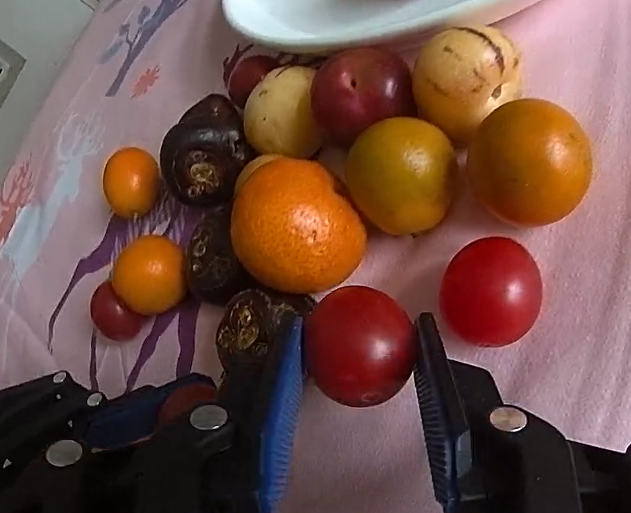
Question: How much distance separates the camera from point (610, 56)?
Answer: roughly 14.0 cm

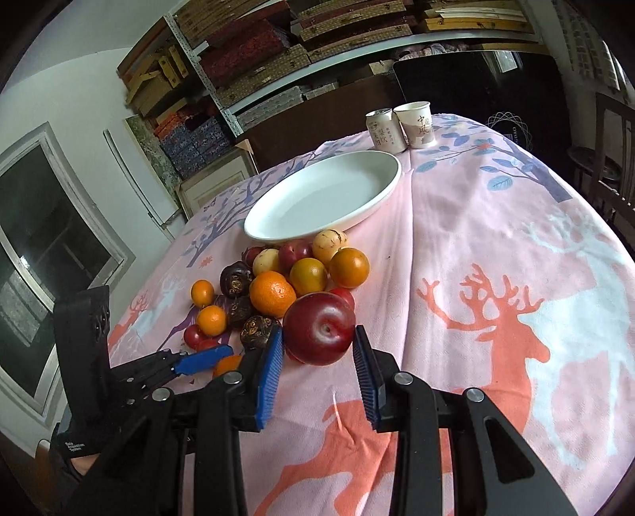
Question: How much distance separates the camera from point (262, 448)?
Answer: roughly 14.4 cm

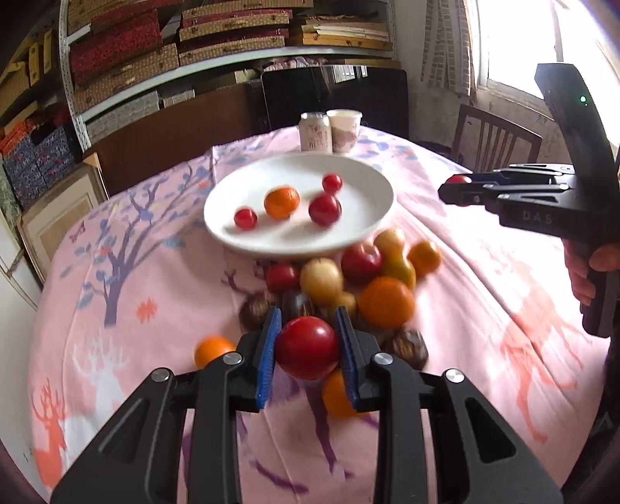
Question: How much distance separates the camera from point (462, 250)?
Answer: roughly 24.8 cm

